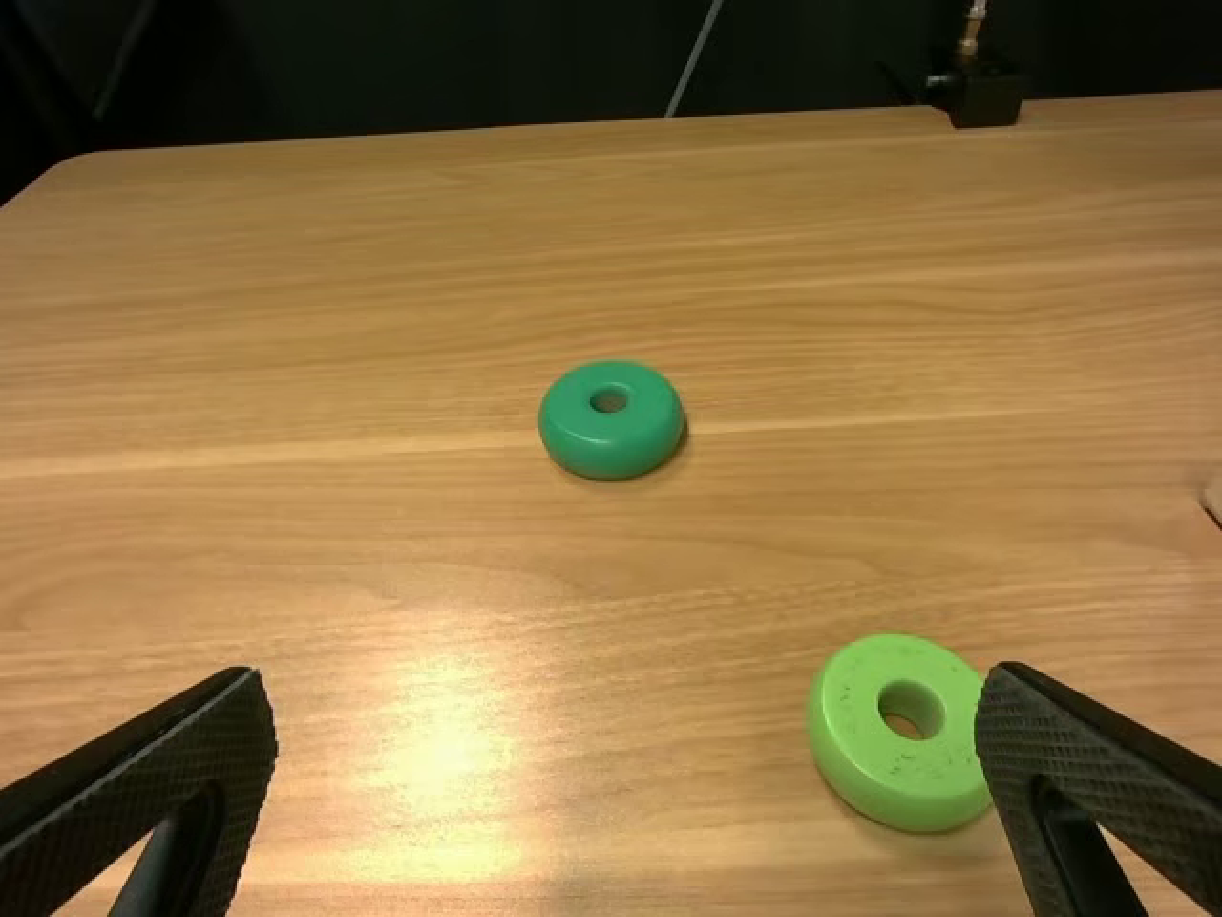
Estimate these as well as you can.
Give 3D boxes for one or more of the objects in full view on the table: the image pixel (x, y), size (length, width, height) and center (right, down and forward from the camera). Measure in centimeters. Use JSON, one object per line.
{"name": "dark green ring", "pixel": [602, 419], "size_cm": [5.4, 4.9, 1.9], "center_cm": [0.0, -1.3, 30.0]}

